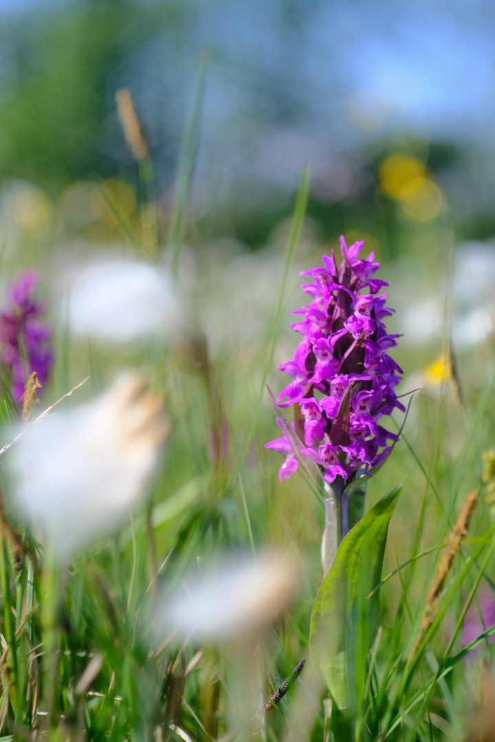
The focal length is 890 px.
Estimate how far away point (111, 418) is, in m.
0.174
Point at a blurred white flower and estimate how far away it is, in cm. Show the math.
Position in the image: (89, 464)
Edges: (34, 525), (151, 395)
Size in pixels = sqrt((151 - 34)^2 + (525 - 395)^2) = 175 px
Actual size ≈ 3.4 cm
Depth = focal length * actual size / size in pixels = 890 * 3.4 / 175 = 17.3 cm
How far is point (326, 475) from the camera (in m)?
0.254
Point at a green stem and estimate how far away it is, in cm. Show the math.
Position in the image: (49, 631)
Edges: (49, 726), (51, 549)
Size in pixels = sqrt((51 - 49)^2 + (726 - 549)^2) = 177 px
Actual size ≈ 3.8 cm
Depth = focal length * actual size / size in pixels = 890 * 3.8 / 177 = 19.1 cm
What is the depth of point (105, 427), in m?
0.173
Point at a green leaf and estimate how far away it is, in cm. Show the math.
Position in the image: (352, 605)
Edges: (334, 705), (394, 488)
Size in pixels = sqrt((394 - 334)^2 + (705 - 488)^2) = 225 px
Actual size ≈ 6.2 cm
Depth = focal length * actual size / size in pixels = 890 * 6.2 / 225 = 24.5 cm
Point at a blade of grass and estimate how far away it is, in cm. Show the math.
Position in the image: (186, 167)
Edges: (175, 277), (204, 54)
Size in pixels = sqrt((204 - 175)^2 + (277 - 54)^2) = 225 px
Actual size ≈ 7.5 cm
Depth = focal length * actual size / size in pixels = 890 * 7.5 / 225 = 29.7 cm
